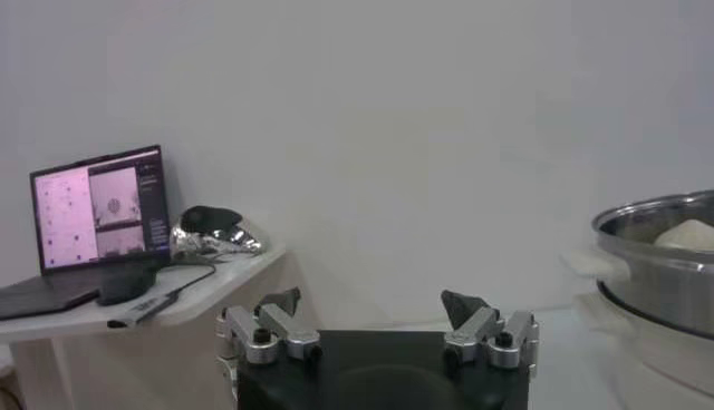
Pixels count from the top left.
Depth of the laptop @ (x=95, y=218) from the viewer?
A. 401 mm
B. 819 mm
B
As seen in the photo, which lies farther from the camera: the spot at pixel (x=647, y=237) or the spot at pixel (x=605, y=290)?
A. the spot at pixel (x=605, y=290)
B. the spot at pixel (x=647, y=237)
B
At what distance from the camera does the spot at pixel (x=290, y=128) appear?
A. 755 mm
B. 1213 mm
A
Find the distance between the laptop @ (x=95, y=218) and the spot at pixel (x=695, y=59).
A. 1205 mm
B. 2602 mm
A
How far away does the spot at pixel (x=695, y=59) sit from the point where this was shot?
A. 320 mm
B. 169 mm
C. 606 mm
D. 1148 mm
C
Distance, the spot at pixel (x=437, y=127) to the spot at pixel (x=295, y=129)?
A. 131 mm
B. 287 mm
B
